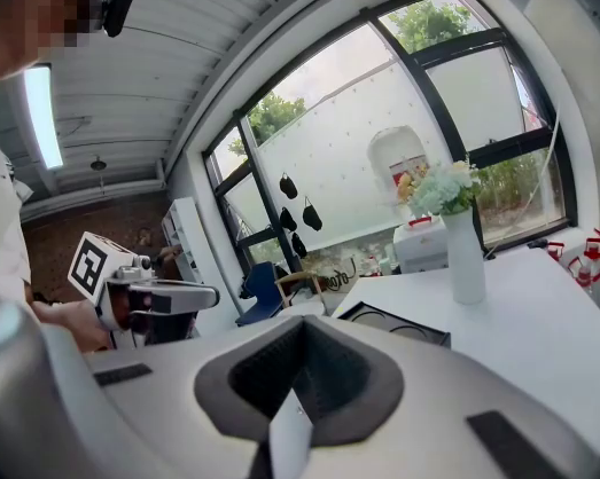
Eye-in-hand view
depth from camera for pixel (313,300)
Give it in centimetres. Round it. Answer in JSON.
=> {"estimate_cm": 149}
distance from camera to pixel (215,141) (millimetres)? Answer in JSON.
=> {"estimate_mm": 2093}
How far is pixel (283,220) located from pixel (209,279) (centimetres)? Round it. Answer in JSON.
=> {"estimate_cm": 122}
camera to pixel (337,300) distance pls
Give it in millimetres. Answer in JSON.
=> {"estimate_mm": 1400}
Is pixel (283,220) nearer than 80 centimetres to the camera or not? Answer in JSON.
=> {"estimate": false}
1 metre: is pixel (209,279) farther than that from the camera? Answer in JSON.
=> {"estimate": true}
